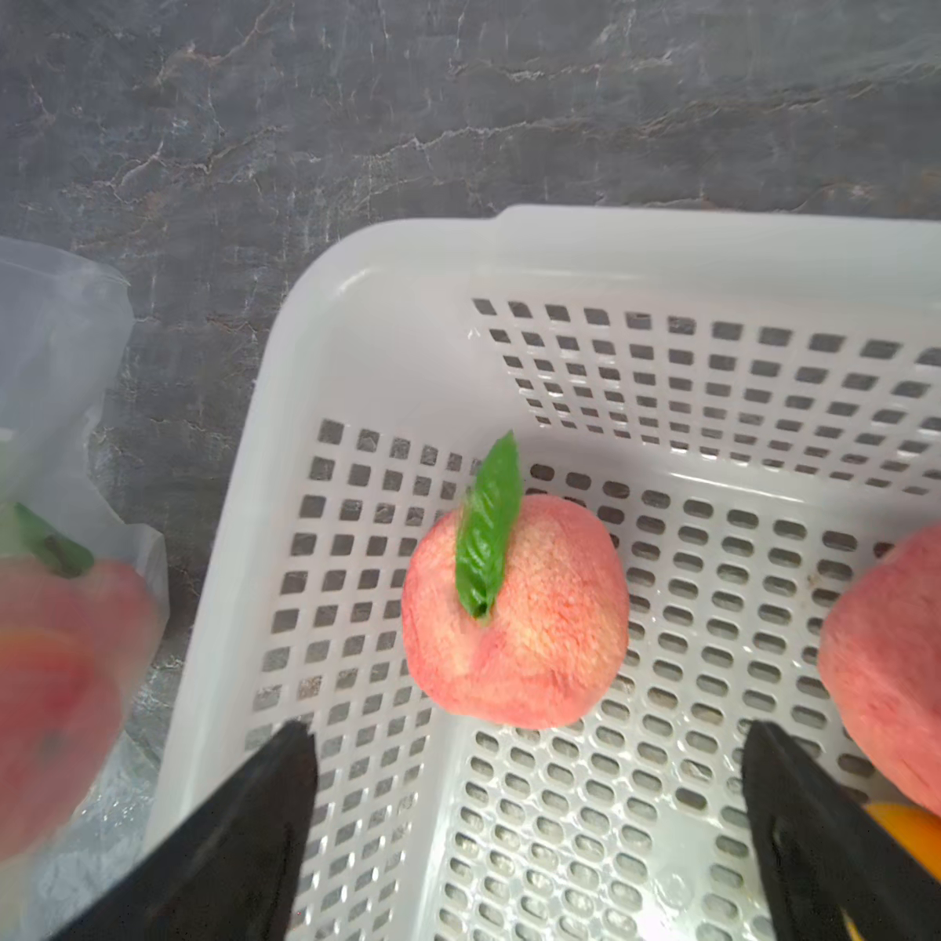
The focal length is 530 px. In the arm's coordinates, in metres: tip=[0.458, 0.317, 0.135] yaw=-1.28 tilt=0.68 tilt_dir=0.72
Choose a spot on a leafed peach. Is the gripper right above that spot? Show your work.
Leafed peach: at (527, 626)
Going straight down, the gripper lands at: (588, 685)
Offset right in the image ≈ -0.015 m
Offset up in the image ≈ 0.015 m
Image right, in the arm's axes = (cos(yaw), sin(yaw)) = (cos(-1.28), sin(-1.28)) = (0.287, -0.958)
Image up, in the arm's axes = (-sin(yaw), cos(yaw)) = (0.958, 0.287)
Move = offset right × image right + offset up × image up = -0.015 × (0.287, -0.958) + 0.015 × (0.958, 0.287) = (0.010, 0.019) m
New position = tip + move = (0.458, 0.317) + (0.010, 0.019) = (0.468, 0.336) m
Distance to move = √(0.010² + 0.019²) = 0.021 m
Lined up (within 0.02 m)? 0.021 ≥ 0.02, so no
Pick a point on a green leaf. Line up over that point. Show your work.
Green leaf: at (488, 530)
Going straight down, the gripper lands at: (588, 685)
Offset right in the image ≈ -0.027 m
Offset up in the image ≈ 0.039 m
Image right, in the arm's axes = (cos(yaw), sin(yaw)) = (cos(-1.28), sin(-1.28)) = (0.287, -0.958)
Image up, in the arm's axes = (-sin(yaw), cos(yaw)) = (0.958, 0.287)
Move = offset right × image right + offset up × image up = -0.027 × (0.287, -0.958) + 0.039 × (0.958, 0.287) = (0.030, 0.037) m
New position = tip + move = (0.458, 0.317) + (0.030, 0.037) = (0.488, 0.354) m
Distance to move = √(0.030² + 0.037²) = 0.048 m
Lined up before the move (within 0.02 m)? 0.048 ≥ 0.02, so no
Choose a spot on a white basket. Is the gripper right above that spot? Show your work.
White basket: at (665, 235)
Going straight down, the gripper lands at: (588, 685)
Offset right in the image ≈ 0.026 m
Offset up in the image ≈ 0.095 m
Image right, in the arm's axes = (cos(yaw), sin(yaw)) = (cos(-1.28), sin(-1.28)) = (0.287, -0.958)
Image up, in the arm's axes = (-sin(yaw), cos(yaw)) = (0.958, 0.287)
Move = offset right × image right + offset up × image up = 0.026 × (0.287, -0.958) + 0.095 × (0.958, 0.287) = (0.098, 0.002) m
New position = tip + move = (0.458, 0.317) + (0.098, 0.002) = (0.556, 0.319) m
Distance to move = √(0.098² + 0.002²) = 0.098 m
Lined up (within 0.02 m)? 0.098 ≥ 0.02, so no
